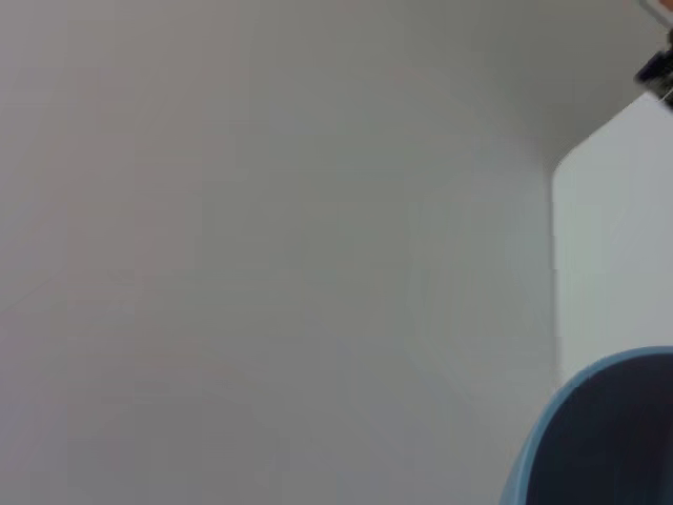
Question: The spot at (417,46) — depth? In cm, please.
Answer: About 69.7 centimeters.

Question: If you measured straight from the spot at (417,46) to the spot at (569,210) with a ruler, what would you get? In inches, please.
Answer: About 9.3 inches, straight-line.

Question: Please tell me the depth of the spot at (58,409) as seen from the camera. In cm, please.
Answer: It's 33.8 centimeters away.

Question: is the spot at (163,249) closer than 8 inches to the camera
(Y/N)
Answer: N

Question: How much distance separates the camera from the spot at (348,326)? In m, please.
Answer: Estimated at 0.461 meters.

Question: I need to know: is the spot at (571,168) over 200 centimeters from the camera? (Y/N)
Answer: N

